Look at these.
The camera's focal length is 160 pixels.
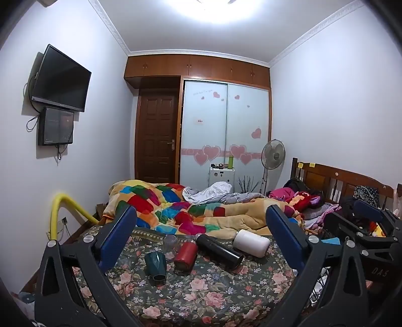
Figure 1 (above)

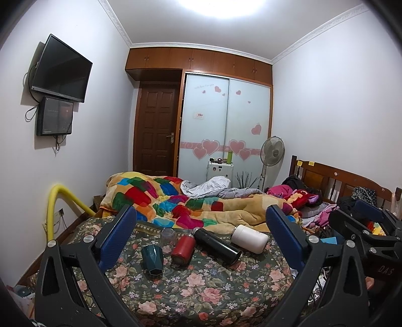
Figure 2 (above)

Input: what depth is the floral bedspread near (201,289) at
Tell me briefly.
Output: The floral bedspread near (201,289) sits 34 centimetres from the camera.
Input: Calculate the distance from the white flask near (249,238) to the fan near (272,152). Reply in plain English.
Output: Straight-line distance, the white flask near (249,238) to the fan near (272,152): 170 centimetres.
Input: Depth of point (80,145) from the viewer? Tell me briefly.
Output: The distance from the camera to point (80,145) is 127 centimetres.
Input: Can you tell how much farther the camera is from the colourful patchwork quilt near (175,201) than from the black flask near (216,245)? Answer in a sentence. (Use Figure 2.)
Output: The camera's distance to the colourful patchwork quilt near (175,201) is greater than its distance to the black flask near (216,245) by 59 centimetres.
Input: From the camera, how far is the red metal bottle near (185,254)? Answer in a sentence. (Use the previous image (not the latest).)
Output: The red metal bottle near (185,254) has a depth from the camera of 45 centimetres.
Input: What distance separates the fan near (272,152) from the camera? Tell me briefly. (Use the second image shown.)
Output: The fan near (272,152) sits 195 centimetres from the camera.
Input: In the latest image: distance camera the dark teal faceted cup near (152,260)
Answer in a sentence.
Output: The dark teal faceted cup near (152,260) has a depth from the camera of 38 centimetres.
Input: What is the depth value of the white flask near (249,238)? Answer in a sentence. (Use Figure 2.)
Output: In camera coordinates, the white flask near (249,238) has a depth of 50 centimetres.
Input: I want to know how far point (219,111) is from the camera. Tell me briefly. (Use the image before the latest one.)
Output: The z-distance from the camera to point (219,111) is 236 centimetres.
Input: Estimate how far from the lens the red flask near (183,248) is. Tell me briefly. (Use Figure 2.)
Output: The depth of the red flask near (183,248) is 45 centimetres.
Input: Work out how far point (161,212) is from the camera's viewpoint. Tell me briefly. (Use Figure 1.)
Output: Along the camera's viewing axis, point (161,212) is 102 centimetres out.
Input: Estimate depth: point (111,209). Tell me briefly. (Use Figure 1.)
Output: The distance between the lens and point (111,209) is 88 centimetres.
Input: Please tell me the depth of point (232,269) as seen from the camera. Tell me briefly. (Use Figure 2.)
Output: Looking through the camera, point (232,269) is about 42 centimetres away.
